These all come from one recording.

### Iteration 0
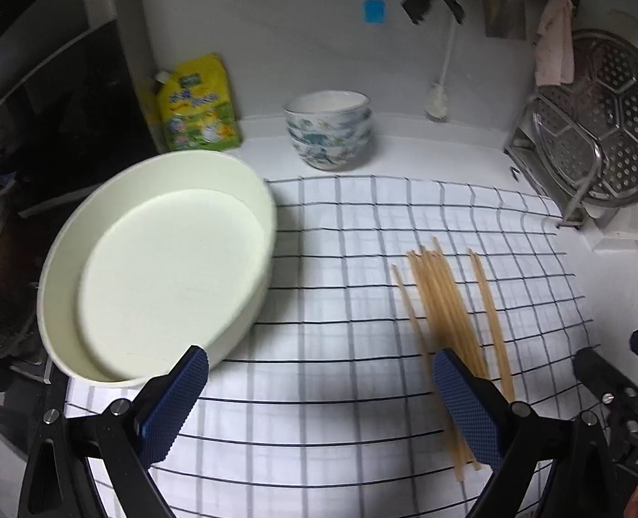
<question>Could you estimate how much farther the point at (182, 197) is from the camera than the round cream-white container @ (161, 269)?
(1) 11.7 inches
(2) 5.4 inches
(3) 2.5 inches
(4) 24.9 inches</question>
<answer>(3) 2.5 inches</answer>
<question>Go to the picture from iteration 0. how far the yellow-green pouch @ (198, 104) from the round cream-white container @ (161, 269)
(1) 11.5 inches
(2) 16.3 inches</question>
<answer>(1) 11.5 inches</answer>

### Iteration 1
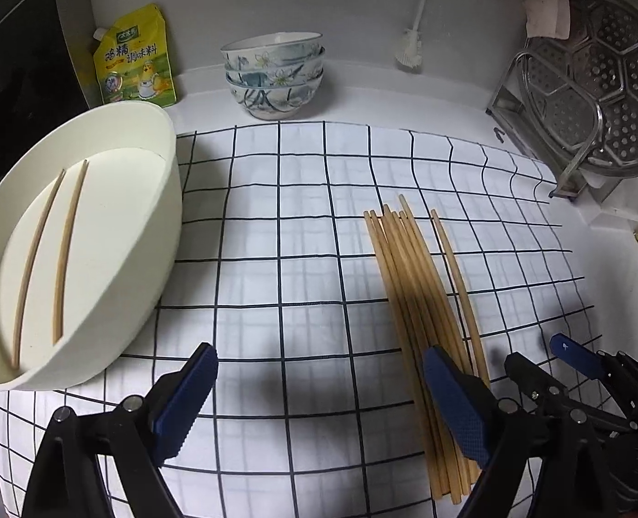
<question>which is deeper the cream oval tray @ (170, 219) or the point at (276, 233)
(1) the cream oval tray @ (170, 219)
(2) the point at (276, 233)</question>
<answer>(2) the point at (276, 233)</answer>
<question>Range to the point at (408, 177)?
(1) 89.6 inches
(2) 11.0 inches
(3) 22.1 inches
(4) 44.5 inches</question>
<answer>(2) 11.0 inches</answer>
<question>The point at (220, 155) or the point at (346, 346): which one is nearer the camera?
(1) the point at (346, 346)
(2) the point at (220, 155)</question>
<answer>(1) the point at (346, 346)</answer>
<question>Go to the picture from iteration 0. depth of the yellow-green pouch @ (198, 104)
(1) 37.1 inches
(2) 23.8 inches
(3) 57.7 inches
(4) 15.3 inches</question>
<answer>(4) 15.3 inches</answer>
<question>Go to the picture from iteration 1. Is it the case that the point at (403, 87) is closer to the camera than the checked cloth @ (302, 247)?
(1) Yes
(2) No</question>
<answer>(2) No</answer>
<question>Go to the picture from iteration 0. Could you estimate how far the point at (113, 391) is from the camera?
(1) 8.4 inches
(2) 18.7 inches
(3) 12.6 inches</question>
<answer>(1) 8.4 inches</answer>
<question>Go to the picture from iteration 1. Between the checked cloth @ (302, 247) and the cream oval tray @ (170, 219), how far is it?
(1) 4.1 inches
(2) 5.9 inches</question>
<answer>(1) 4.1 inches</answer>
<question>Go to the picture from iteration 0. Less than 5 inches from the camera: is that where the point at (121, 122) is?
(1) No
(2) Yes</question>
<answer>(1) No</answer>
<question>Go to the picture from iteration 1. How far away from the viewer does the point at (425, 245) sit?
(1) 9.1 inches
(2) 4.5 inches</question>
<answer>(1) 9.1 inches</answer>
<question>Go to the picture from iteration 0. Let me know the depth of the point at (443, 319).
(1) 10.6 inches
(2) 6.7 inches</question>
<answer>(1) 10.6 inches</answer>
